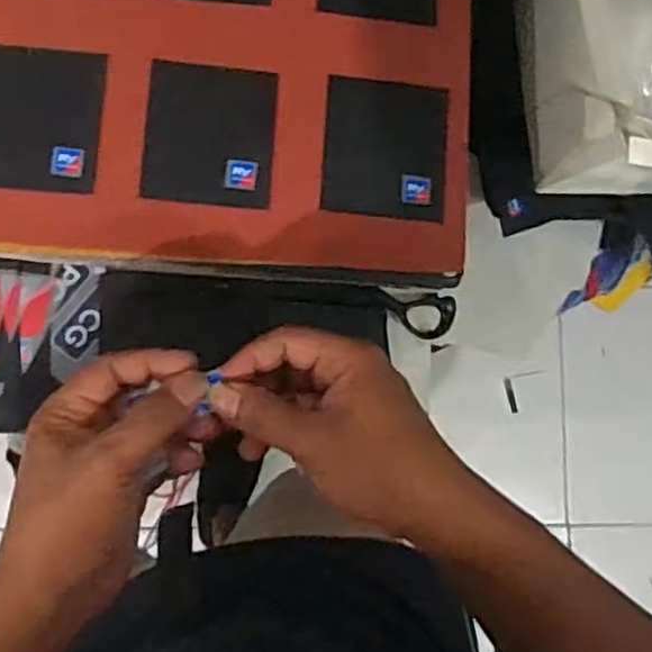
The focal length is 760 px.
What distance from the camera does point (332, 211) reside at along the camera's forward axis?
1.753 ft

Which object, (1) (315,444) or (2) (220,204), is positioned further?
(2) (220,204)

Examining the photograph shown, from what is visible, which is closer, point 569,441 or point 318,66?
point 318,66

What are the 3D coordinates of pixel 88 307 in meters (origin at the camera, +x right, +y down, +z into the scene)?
(-0.204, -0.017, 0.642)

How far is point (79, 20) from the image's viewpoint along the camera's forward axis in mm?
498

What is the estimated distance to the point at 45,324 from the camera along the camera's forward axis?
2.083 feet

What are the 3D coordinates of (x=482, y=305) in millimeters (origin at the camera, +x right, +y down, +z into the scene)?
(173, -27, 869)

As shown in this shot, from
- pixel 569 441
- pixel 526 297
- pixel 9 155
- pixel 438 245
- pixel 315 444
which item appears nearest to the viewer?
pixel 315 444

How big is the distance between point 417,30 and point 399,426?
1.020 ft

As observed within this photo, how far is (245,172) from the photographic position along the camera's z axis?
518 mm

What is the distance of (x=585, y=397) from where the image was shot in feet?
4.493

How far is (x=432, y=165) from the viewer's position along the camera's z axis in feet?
1.781

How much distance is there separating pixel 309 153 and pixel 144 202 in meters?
0.121

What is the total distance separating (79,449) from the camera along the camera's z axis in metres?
0.353

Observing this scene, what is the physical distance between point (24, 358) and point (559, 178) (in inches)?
18.13

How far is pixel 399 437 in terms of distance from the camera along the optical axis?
14.71 inches

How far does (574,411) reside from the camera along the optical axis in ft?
4.489

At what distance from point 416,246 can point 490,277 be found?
1.083ft

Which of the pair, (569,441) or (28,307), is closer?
(28,307)

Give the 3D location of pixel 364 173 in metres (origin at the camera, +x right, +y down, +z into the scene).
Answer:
(0.027, -0.110, 0.539)

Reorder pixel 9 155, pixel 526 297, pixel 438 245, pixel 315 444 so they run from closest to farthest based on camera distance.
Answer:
pixel 315 444 < pixel 9 155 < pixel 438 245 < pixel 526 297

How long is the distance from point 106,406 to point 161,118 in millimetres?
223

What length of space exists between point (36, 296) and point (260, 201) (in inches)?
9.16
